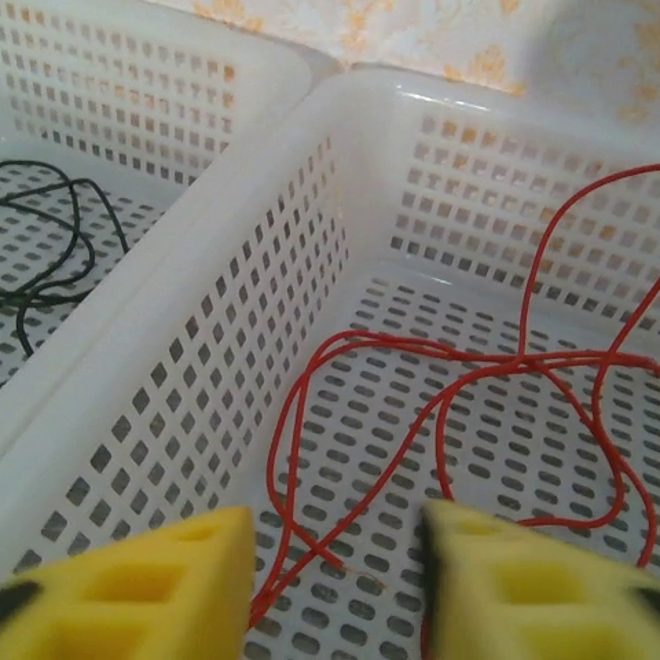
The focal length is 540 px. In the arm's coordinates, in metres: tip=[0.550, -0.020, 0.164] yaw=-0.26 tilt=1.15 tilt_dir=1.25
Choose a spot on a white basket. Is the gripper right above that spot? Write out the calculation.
White basket: at (391, 212)
Where the gripper would land: (287, 659)
Gap right in the picture: about 0.047 m
Gap up in the picture: about 0.220 m
Picture right, in the arm's axes = (cos(yaw), sin(yaw)) = (cos(-0.26), sin(-0.26)) = (0.966, -0.257)
Picture up, in the arm's axes = (-sin(yaw), cos(yaw)) = (0.257, 0.966)
Move = gap right * picture right + gap up * picture up = 0.047 * (0.966, -0.257) + 0.220 * (0.257, 0.966) = (0.102, 0.200) m
Target = tip + move = (0.550, -0.020) + (0.102, 0.200) = (0.652, 0.180) m
Length of the move = sqrt(0.102^2 + 0.200^2) = 0.225 m
Lined up (within 0.02 m)? 0.225 >= 0.02, so no
